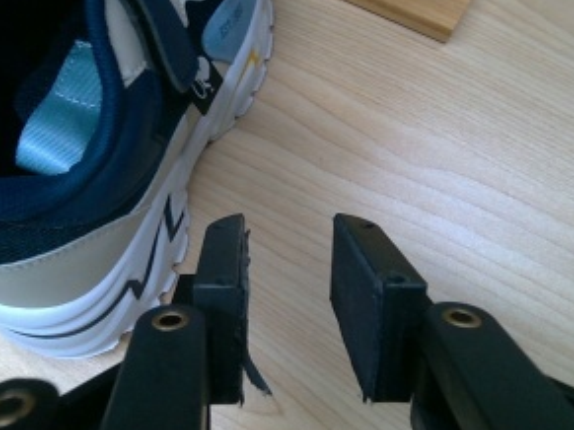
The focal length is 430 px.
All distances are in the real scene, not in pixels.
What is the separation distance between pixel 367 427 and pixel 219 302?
0.408ft

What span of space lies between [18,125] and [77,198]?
0.05m

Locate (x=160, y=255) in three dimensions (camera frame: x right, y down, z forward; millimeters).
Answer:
(-51, 16, 170)

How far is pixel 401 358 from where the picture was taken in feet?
0.26

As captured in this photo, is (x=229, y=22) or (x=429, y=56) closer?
(x=229, y=22)

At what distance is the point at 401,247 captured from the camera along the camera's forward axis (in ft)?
0.62

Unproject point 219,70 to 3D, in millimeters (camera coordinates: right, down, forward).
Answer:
(-28, -59, 174)

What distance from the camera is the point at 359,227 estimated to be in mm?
98

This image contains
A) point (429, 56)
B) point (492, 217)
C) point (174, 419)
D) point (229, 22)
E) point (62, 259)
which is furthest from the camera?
point (429, 56)

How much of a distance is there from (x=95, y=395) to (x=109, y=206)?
71mm

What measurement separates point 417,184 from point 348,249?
11.4 cm

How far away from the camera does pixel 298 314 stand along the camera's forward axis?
181mm

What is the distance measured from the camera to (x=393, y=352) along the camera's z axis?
78mm

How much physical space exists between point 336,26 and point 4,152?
16.4 cm

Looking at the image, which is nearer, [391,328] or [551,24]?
[391,328]

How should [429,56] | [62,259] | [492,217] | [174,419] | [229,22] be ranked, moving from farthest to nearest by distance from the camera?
[429,56] > [492,217] > [229,22] > [62,259] > [174,419]

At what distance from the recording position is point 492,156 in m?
0.20

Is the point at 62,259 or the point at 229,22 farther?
the point at 229,22

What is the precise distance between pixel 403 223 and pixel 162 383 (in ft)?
0.50

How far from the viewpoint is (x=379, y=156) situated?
201mm

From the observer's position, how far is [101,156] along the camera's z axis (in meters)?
0.12

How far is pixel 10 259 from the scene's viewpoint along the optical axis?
112mm

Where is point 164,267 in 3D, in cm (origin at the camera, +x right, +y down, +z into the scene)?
(-5.1, 2.2, 17.5)
